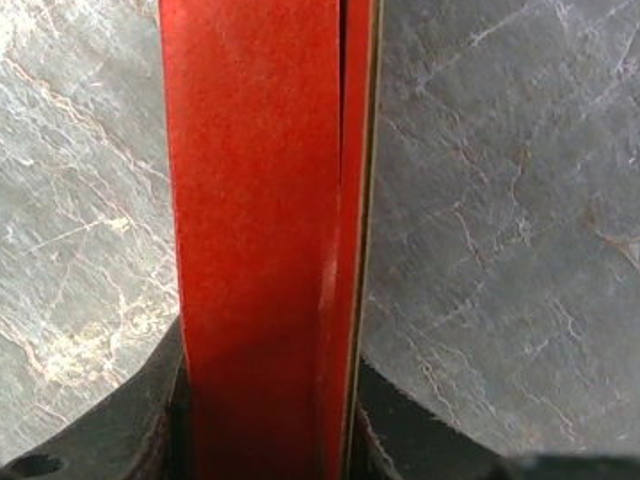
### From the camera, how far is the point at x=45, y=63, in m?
around 0.169 m

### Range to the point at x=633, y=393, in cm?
around 19.2 cm

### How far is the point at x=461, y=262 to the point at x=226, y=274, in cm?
around 10.0 cm

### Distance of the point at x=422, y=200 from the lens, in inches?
around 7.0 in

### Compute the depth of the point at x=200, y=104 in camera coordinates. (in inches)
around 3.5 in

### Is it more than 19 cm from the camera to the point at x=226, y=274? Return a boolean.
false

